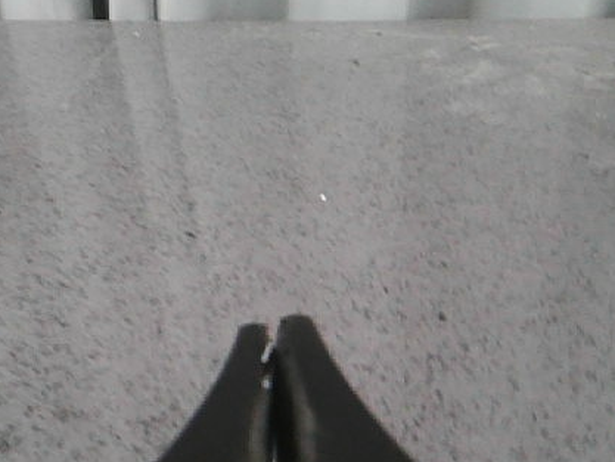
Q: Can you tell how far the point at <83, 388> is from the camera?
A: Approximately 26.6 centimeters
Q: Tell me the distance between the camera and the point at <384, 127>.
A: Approximately 45.4 centimeters
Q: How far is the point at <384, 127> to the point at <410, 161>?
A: Approximately 4.8 centimeters
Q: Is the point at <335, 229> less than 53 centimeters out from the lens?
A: Yep
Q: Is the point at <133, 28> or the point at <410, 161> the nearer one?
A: The point at <410, 161>
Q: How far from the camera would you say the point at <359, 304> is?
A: Approximately 30.6 centimeters
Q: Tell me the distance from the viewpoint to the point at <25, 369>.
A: Approximately 27.3 centimeters
